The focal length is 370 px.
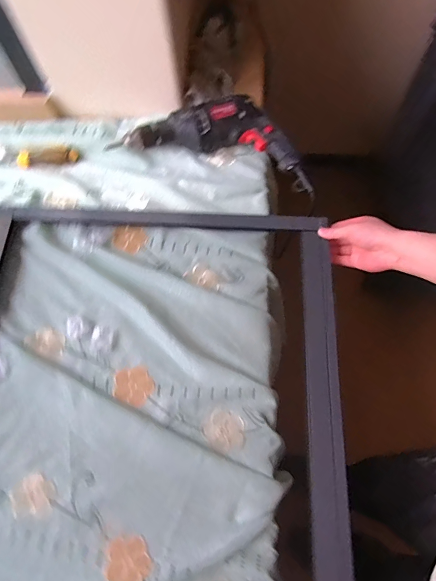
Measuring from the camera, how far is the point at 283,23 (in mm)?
1454

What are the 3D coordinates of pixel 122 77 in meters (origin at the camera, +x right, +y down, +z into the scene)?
(-0.176, -0.394, 0.692)

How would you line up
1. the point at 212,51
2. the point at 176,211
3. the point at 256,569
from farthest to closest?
the point at 212,51 > the point at 176,211 > the point at 256,569

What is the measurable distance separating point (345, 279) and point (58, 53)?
0.663 metres

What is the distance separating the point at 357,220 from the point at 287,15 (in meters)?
1.245

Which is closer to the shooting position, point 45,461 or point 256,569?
point 256,569

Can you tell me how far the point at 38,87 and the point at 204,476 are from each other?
72.1 centimetres

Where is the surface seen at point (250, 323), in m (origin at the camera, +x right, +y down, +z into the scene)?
(0.051, 0.051, 0.582)

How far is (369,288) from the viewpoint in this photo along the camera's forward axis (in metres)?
0.711

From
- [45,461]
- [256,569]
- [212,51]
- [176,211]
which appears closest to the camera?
[256,569]

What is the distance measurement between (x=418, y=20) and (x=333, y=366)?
1.341 meters

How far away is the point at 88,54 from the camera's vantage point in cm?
66.3

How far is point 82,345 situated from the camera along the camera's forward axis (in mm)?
586

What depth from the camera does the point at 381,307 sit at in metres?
0.718

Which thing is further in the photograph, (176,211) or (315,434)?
(176,211)

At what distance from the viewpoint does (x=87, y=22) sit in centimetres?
62.7

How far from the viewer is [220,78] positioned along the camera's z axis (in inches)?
29.66

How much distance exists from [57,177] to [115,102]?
0.607ft

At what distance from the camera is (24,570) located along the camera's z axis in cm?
48.5

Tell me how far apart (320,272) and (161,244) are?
272 millimetres

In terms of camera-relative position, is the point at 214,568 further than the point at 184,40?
No

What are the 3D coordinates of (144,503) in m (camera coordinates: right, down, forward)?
(-0.100, 0.287, 0.504)

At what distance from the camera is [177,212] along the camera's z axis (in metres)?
0.655
